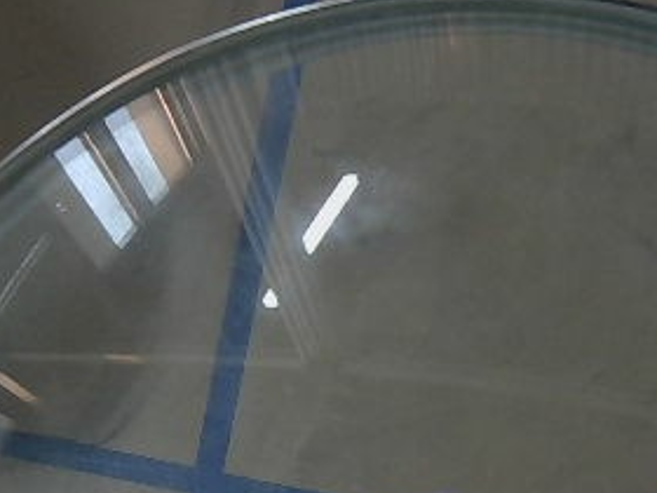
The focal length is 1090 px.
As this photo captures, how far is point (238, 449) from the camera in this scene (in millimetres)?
376

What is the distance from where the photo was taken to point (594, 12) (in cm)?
19.4

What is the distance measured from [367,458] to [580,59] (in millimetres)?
202

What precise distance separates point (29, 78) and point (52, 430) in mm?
116

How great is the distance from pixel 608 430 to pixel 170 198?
0.190 metres

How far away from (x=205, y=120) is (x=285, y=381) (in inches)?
5.40

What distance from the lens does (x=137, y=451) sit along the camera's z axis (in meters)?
0.367

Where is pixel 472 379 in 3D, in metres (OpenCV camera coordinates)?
(0.045, 0.041, 0.336)

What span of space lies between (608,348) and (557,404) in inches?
1.33

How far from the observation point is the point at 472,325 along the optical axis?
318 millimetres

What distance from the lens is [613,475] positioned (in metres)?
0.364

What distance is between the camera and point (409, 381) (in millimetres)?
336

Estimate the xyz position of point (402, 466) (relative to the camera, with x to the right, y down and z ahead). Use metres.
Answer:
(0.025, 0.076, 0.371)

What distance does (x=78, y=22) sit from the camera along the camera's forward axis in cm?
36.5

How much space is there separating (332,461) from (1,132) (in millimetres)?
154

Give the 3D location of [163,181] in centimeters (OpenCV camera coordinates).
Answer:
(-3.3, -1.3, 22.2)

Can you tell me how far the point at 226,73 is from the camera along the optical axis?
0.674 feet

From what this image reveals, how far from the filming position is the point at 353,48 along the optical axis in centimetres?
20.6
